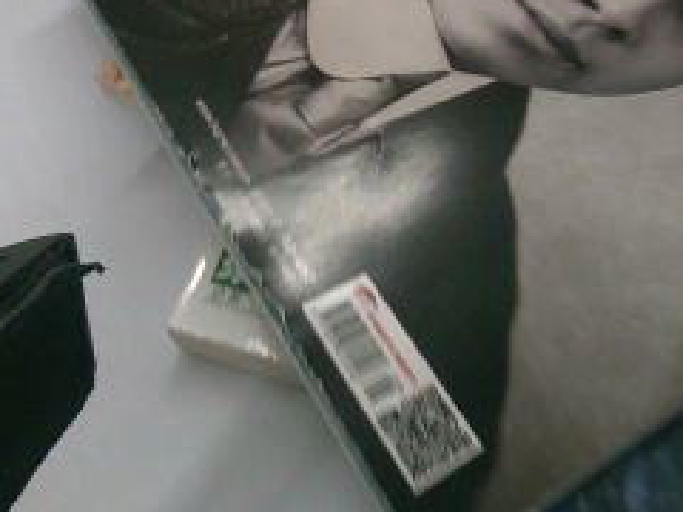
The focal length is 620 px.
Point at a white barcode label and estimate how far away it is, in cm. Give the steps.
Location: (422, 428)
Opposite edges: (335, 288), (451, 473)
Size in the image = √((451 - 335)² + (473 - 288)²) = 218 px
True size ≈ 4.0 cm
Depth = focal length × true size / size in the image = 620 × 4.0 / 218 = 11.4 cm
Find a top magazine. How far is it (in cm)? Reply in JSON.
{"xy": [476, 209], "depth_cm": 13.0}
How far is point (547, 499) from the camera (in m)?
0.105
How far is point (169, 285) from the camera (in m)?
0.160
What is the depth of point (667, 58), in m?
0.151
